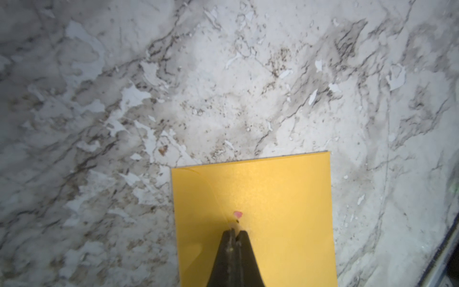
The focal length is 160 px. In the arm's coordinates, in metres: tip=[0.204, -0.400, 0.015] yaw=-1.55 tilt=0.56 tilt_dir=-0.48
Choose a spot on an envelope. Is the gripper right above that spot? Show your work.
Envelope: pixel (253, 199)
Going straight down, the gripper lands at: (230, 234)
Offset right in the image: about 0.014 m
Offset up in the image: about 0.020 m
Image right, in the arm's axes = (cos(yaw), sin(yaw)) = (cos(-1.55), sin(-1.55)) = (0.021, -1.000)
Image up, in the arm's axes = (-sin(yaw), cos(yaw)) = (1.000, 0.021)
Move = offset right * image right + offset up * image up = 0.014 * (0.021, -1.000) + 0.020 * (1.000, 0.021) = (0.020, -0.014) m
Goal = tip + move = (0.204, -0.400) + (0.020, -0.014) = (0.224, -0.414) m
Length of the move = sqrt(0.020^2 + (-0.014)^2) = 0.024 m
Lined up (within 0.02 m)? 0.024 >= 0.02, so no
